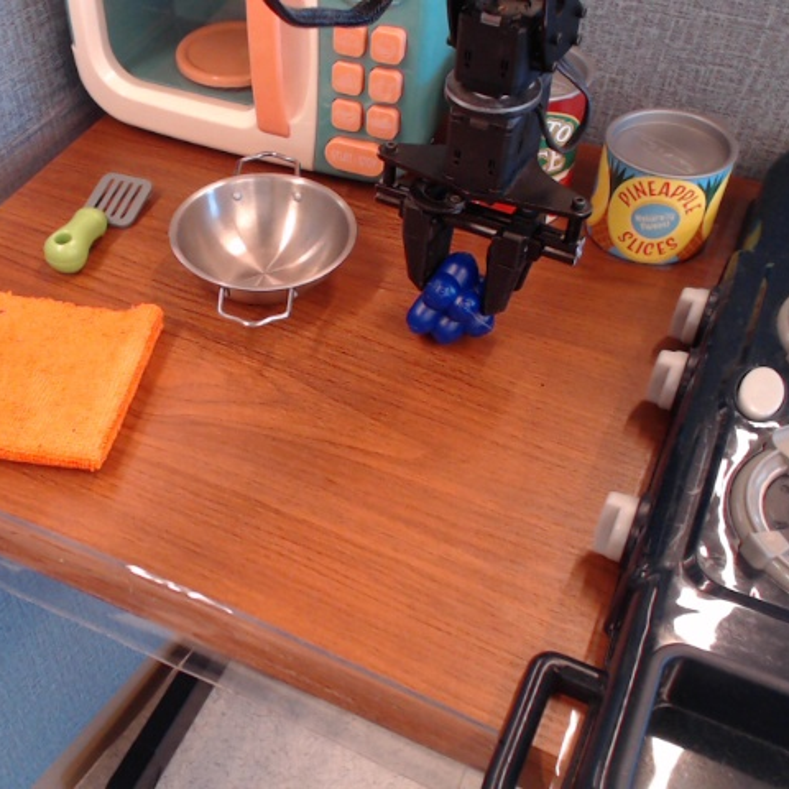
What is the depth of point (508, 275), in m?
0.46
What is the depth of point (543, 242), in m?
0.45
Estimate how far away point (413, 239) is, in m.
0.48
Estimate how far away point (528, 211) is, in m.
0.45
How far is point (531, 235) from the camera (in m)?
0.44
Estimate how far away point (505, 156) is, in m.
0.43
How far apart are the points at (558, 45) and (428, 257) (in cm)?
11.9
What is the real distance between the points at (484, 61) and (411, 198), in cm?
7.9
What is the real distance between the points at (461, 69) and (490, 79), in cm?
1.3
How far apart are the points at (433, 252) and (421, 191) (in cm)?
3.4
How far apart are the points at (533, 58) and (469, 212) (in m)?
0.08
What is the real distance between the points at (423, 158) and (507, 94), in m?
0.06
